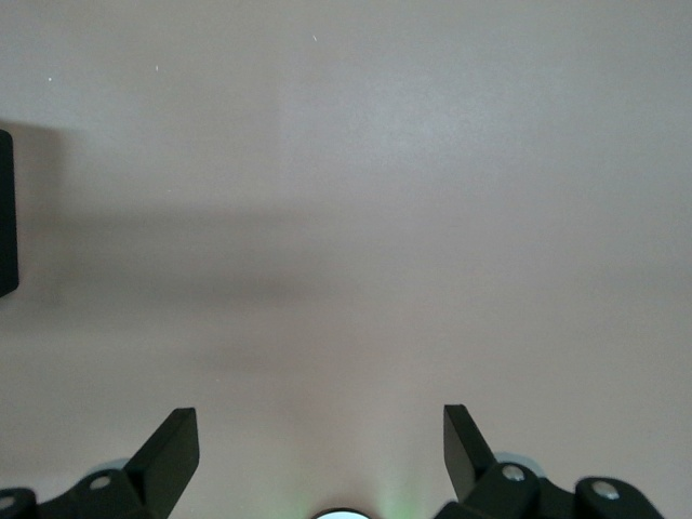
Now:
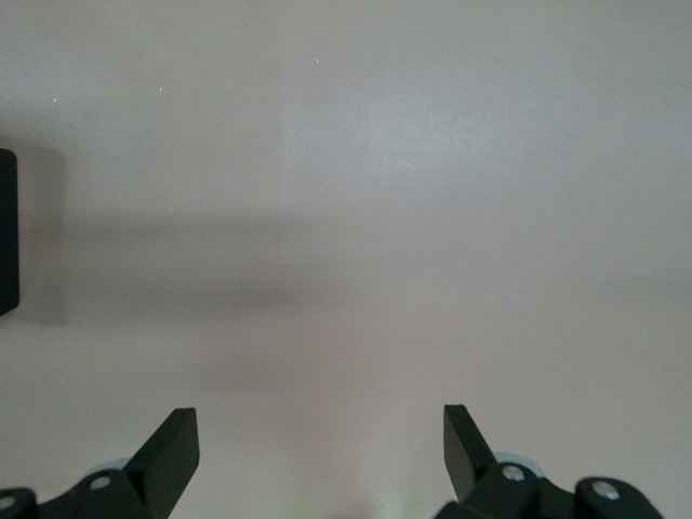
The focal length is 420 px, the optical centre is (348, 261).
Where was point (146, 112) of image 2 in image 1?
[142, 92]
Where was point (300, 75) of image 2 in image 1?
[297, 53]
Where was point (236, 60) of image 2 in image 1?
[233, 38]
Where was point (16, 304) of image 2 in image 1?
[15, 286]
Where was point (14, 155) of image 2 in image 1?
[10, 135]
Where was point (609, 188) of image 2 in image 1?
[609, 169]
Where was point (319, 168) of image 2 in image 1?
[317, 148]
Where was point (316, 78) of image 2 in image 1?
[314, 56]
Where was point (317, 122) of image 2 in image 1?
[315, 102]
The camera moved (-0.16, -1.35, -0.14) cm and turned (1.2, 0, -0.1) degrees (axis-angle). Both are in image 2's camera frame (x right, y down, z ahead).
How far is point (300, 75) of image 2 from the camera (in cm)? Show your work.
In image 1: (297, 53)
Lens distortion: small
Without the rotation = (297, 53) rotated by (-1.2, 0, 0.1) degrees = (298, 64)
Shift in y = 64 - 75 = -11 px
Pixels from centre = 64 - 261 = -197 px
Depth = (focal length · move down - pixels from centre · move ahead) / shift = (420 · (-1.35) - (-197) · (-0.14)) / (-11) = (-567 - 27.58) / (-11) = -594.58 / (-11) = 54.1 cm
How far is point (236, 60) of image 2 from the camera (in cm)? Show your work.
In image 1: (233, 38)
Lens distortion: small
Without the rotation = (233, 38) rotated by (-1.2, 0, 0.1) degrees = (235, 49)
Shift in y = 49 - 60 = -11 px
Pixels from centre = 49 - 261 = -212 px
Depth = (focal length · move down - pixels from centre · move ahead) / shift = (420 · (-1.35) - (-212) · (-0.14)) / (-11) = (-567 - 29.68) / (-11) = -596.68 / (-11) = 54.2 cm
